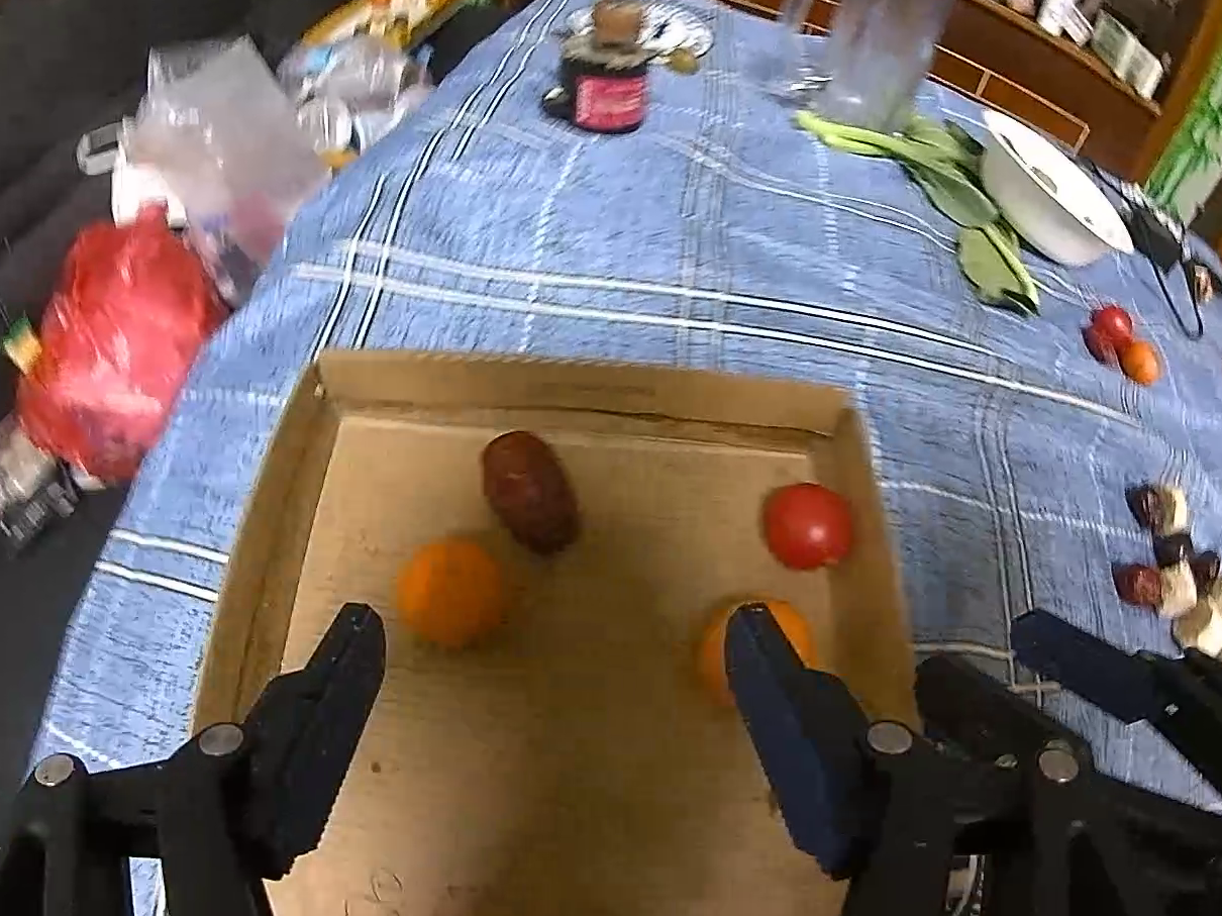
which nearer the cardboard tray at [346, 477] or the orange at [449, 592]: the orange
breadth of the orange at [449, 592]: 3.6 cm
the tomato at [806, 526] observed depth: 20.0 cm
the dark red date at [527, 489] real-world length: 4.5 cm
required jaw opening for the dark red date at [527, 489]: 2.9 cm
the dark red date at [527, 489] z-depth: 20.3 cm
